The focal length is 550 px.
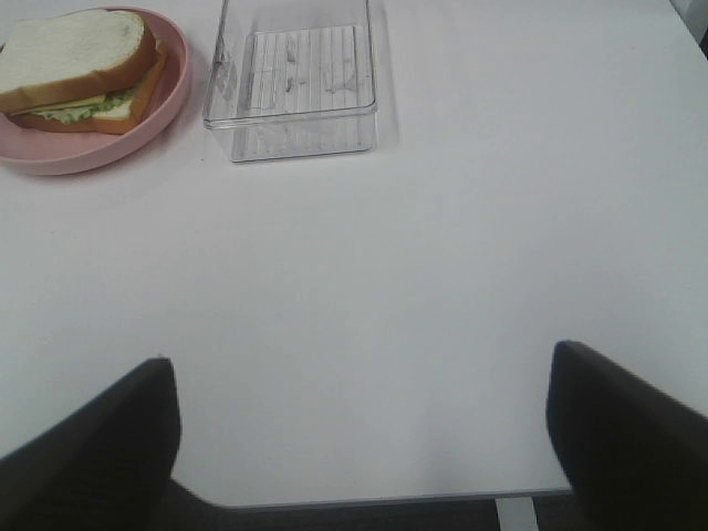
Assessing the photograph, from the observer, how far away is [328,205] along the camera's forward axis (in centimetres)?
40.7

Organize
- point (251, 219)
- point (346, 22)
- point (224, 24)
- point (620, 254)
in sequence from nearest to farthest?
point (620, 254) < point (251, 219) < point (224, 24) < point (346, 22)

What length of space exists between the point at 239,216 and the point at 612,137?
283mm

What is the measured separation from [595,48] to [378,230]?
10.13 inches

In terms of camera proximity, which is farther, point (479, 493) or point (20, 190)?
point (20, 190)

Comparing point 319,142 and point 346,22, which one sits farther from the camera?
point 346,22

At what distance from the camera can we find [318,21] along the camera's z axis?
21.93 inches

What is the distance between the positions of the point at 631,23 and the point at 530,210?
22.7cm

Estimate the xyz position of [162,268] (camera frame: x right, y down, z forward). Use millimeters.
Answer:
(-134, 16, 388)

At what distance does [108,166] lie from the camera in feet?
1.475

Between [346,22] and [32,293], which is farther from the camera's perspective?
[346,22]

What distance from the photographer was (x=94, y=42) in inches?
17.87

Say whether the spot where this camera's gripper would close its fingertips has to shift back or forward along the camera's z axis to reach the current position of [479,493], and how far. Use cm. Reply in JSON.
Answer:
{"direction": "forward", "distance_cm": 17.2}

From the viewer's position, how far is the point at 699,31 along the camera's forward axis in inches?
18.97

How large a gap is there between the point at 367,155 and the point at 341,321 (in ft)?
0.468

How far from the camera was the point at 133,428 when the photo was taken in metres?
0.098

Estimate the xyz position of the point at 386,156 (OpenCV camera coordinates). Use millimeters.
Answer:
(25, -69, 428)

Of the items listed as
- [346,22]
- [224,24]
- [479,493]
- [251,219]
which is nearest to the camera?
[479,493]

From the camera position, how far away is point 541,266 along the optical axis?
0.362 metres

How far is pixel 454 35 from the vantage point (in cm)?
50.2

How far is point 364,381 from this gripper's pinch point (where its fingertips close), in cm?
21.5

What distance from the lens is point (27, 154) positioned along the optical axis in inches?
18.24

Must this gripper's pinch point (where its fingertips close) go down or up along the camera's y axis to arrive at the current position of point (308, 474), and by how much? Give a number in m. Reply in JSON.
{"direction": "down", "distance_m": 0.094}

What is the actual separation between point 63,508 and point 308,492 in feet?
0.801

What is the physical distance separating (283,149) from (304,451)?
0.738 ft

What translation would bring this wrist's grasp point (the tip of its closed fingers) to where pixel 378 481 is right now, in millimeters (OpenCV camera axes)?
(13, 96, 179)

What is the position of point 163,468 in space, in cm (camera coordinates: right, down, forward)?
(-3.8, 4.4, 11.1)
